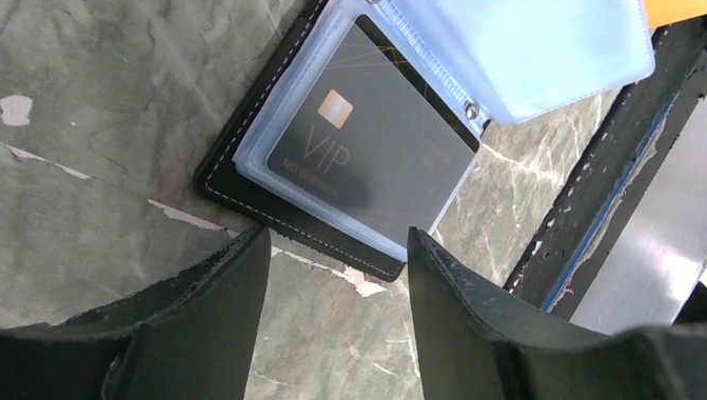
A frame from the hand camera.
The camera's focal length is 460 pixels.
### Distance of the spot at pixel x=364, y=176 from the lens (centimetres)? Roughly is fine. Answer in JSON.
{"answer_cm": 16}

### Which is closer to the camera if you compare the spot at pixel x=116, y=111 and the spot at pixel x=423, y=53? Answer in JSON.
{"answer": "spot at pixel x=116, y=111"}

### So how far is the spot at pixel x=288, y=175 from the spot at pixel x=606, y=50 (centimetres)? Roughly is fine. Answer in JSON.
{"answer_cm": 11}

